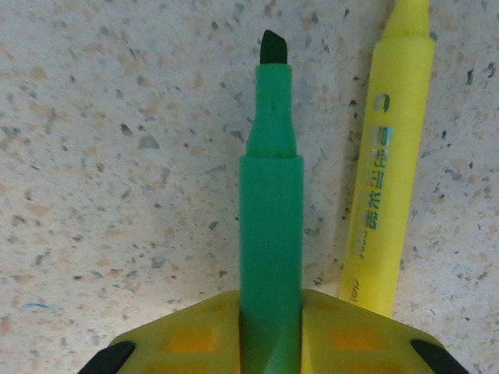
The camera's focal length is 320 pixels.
Q1. If the green pen at (270, 215) and the yellow pen at (402, 55) were packed into a tray keeping their left-to-right order from the photo, which end would the yellow pen at (402, 55) go in, right or left?
A1. right

Q2. To slide the green pen at (270, 215) until it touches the yellow pen at (402, 55), which way, left or right, must the green pen at (270, 215) be pushed as seen in the image?
A2. right

